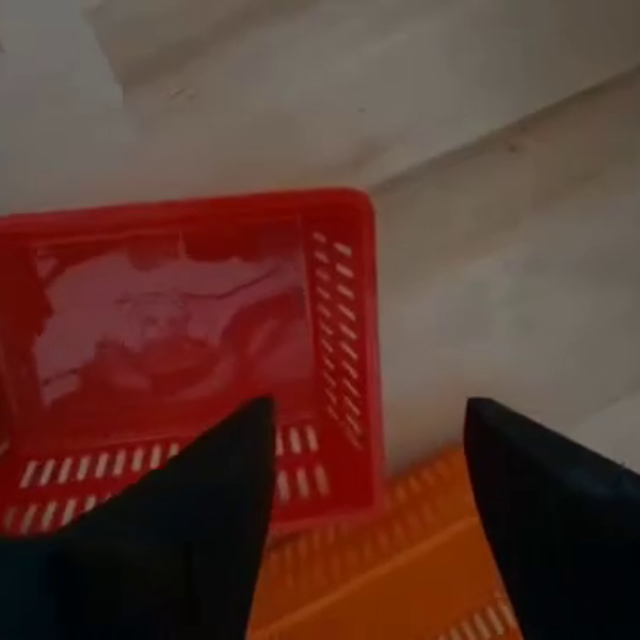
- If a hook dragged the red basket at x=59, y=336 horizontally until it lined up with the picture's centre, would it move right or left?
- right
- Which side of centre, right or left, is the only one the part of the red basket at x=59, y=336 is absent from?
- right
